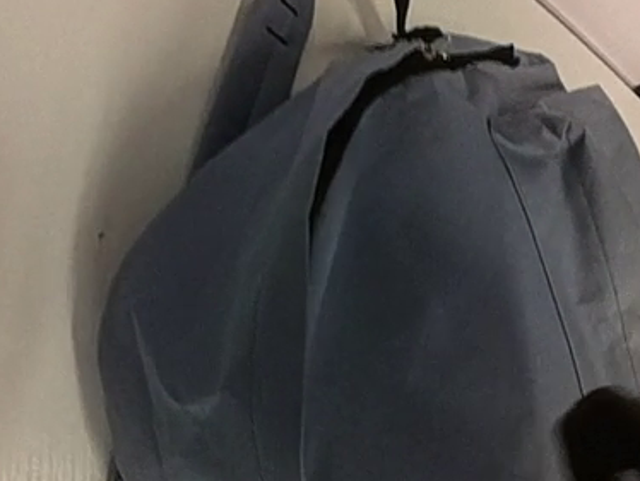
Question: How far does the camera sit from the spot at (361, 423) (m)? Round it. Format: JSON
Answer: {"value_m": 0.20}

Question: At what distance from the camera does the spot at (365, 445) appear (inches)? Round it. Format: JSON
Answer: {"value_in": 8}

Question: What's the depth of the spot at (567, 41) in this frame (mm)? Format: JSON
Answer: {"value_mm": 639}

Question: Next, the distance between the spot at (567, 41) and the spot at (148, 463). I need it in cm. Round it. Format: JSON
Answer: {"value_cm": 66}

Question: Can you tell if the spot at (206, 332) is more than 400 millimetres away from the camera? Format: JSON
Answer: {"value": false}

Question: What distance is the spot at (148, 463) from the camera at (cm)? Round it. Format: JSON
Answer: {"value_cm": 20}

